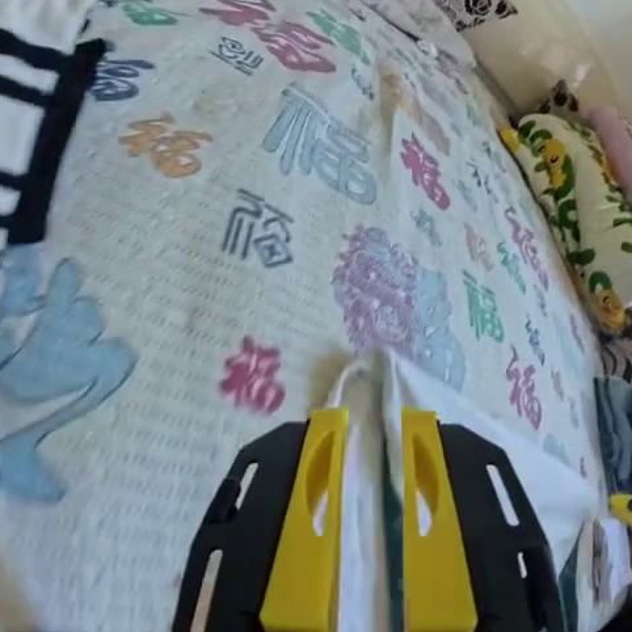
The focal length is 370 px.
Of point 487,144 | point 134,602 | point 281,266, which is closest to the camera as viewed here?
point 134,602

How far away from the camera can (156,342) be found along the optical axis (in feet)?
0.899

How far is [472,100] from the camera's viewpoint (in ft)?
4.641

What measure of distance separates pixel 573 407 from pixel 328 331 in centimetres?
82.1

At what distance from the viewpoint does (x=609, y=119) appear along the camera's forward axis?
1535mm

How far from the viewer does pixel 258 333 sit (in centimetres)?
32.5

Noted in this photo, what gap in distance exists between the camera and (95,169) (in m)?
0.300

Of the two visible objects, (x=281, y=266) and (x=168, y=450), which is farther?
(x=281, y=266)

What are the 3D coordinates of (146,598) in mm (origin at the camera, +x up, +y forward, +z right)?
(-177, 186, -124)

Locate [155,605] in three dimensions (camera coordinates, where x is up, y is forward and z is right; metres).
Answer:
(-0.183, 0.186, -0.119)

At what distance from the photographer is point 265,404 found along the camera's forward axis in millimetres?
306

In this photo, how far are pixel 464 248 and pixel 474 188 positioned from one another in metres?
0.285

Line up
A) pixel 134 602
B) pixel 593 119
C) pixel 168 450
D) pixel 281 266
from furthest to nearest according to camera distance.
pixel 593 119 > pixel 281 266 > pixel 168 450 > pixel 134 602

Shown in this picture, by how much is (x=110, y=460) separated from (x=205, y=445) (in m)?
0.072

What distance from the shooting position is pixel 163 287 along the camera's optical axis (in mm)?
295

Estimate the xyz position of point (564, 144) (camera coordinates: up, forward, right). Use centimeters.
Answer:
(88.7, 143.5, 111.7)

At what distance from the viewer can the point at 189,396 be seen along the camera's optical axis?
0.890 feet

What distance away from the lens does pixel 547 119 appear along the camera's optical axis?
154.9 centimetres

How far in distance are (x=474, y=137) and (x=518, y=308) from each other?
715 mm

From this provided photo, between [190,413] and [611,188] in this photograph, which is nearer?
[190,413]

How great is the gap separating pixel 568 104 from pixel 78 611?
2.811 meters

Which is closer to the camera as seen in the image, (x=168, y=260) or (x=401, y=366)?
(x=168, y=260)

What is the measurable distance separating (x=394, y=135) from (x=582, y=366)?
96.5cm
